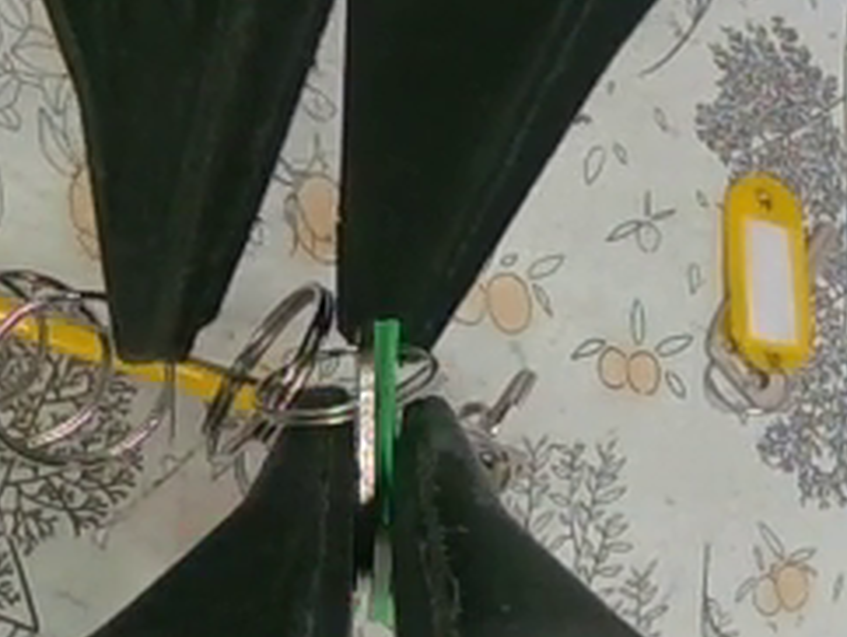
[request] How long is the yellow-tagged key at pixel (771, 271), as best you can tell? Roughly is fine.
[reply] Approx. 0.05 m
